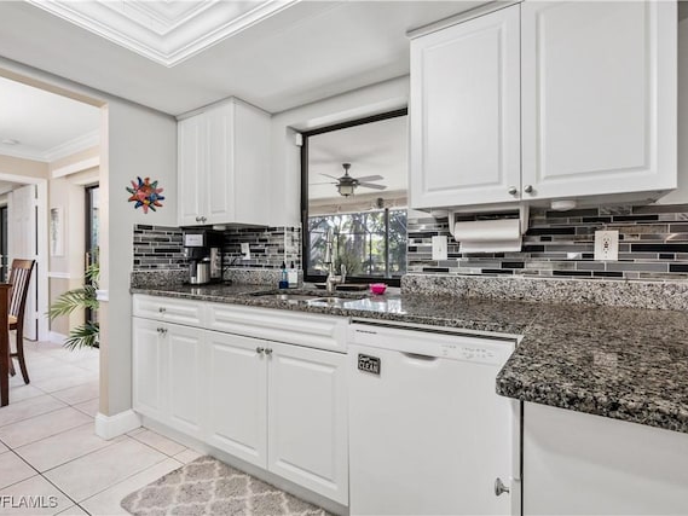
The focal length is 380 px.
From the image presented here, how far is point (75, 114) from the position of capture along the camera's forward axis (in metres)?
3.63

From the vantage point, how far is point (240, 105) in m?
2.58

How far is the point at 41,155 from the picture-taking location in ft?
16.2

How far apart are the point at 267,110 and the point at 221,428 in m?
2.07

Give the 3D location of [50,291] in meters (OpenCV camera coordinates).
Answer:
(-3.74, 0.43, 5.07)

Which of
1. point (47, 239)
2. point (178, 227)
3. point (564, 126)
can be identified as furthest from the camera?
point (47, 239)

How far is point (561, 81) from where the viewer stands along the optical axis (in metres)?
1.41

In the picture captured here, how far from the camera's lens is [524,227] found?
170 cm

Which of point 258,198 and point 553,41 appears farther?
point 258,198

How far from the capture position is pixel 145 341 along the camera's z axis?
2.50m

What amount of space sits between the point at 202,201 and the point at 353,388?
1827mm

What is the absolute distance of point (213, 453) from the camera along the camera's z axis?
2194 mm

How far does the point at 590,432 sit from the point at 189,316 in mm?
2086

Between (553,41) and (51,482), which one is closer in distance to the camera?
(553,41)

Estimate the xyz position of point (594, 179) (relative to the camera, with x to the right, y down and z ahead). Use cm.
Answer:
(92, -29, 137)

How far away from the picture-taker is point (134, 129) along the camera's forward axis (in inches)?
105

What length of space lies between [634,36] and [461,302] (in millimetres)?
1165

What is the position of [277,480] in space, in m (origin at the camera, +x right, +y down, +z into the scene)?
(-0.32, 1.10, 1.91)

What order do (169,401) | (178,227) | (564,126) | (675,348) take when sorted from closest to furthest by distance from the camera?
(675,348) → (564,126) → (169,401) → (178,227)

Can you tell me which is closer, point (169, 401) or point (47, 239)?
point (169, 401)

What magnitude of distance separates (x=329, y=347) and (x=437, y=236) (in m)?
0.86

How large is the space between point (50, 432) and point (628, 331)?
3.22 metres

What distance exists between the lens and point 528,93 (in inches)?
58.2
